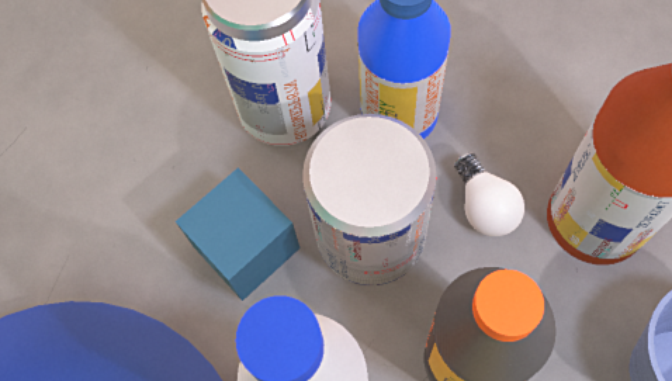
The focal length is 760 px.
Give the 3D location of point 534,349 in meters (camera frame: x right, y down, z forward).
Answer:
(0.094, 0.075, 0.371)

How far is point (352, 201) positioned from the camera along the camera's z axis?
41.6 cm

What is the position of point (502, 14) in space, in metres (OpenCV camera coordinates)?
(0.127, -0.135, 0.584)

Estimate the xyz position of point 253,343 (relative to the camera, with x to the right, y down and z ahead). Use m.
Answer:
(-0.029, 0.053, 0.268)

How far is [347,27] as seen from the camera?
58.7 cm

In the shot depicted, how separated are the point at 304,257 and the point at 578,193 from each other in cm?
18.2

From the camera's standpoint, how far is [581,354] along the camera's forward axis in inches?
19.24

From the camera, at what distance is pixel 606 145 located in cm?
39.1

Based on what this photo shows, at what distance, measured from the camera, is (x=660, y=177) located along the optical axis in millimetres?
377

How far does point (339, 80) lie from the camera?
1.869 ft

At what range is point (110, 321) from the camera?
0.49 m

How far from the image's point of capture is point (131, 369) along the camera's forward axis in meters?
0.49

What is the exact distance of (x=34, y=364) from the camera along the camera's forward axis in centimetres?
49.2
